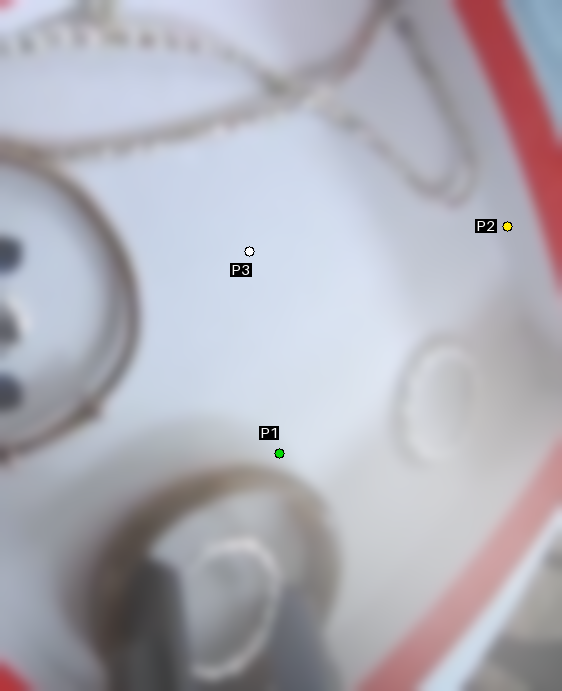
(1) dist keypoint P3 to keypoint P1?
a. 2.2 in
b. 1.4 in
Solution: a.
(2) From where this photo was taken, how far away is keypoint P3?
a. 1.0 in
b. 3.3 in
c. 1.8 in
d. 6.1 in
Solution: d.
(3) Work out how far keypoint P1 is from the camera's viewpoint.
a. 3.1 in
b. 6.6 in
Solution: b.
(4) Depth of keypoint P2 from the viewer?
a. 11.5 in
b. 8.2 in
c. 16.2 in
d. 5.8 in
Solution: b.
